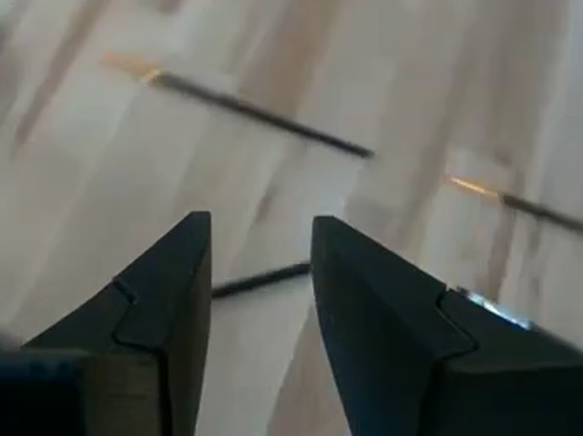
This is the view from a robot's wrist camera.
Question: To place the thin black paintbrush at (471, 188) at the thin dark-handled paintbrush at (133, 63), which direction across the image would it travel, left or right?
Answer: Left

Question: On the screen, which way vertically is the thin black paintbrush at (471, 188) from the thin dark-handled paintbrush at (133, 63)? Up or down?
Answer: Down

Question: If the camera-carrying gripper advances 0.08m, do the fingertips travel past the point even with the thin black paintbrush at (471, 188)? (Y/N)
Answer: N

